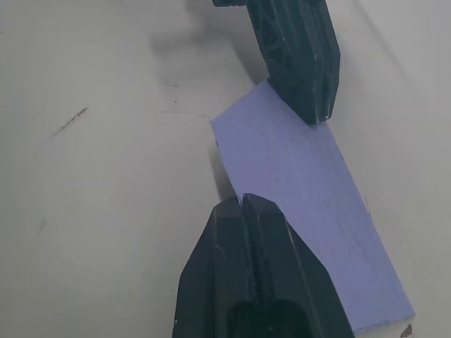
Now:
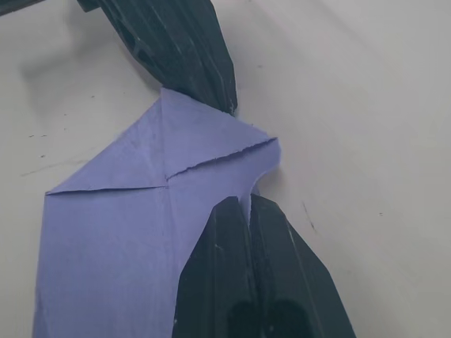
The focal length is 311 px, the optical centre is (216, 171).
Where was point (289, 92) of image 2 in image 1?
[382, 103]
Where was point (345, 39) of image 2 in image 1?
[427, 74]
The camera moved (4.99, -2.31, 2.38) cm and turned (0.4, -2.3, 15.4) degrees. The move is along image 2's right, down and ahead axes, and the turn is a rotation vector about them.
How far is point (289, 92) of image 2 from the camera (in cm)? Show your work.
In image 1: (382, 103)
Lens distortion: small
With the camera's turn undone = (382, 103) rotated by (-0.4, 2.3, -15.4) degrees = (373, 60)
Disparity in x = 373 - 289 = 84 px
Pixels from centre = 373 - 216 = 157 px
Depth = (focal length * move right - pixels from centre * move ahead) / disparity = (311 * 4.99 - 157 * 2.38) / 84 = (1551.89 - 373.66) / 84 = 1178.23 / 84 = 14.0 cm
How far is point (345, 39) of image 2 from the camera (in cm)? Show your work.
In image 1: (427, 74)
Lens distortion: small
With the camera's turn undone = (427, 74) rotated by (-0.4, 2.3, -15.4) degrees = (411, 18)
Disparity in x = 411 - 345 = 66 px
Pixels from centre = 411 - 216 = 195 px
Depth = (focal length * move right - pixels from centre * move ahead) / disparity = (311 * 4.99 - 195 * 2.38) / 66 = (1551.89 - 464.1) / 66 = 1087.79 / 66 = 16.5 cm
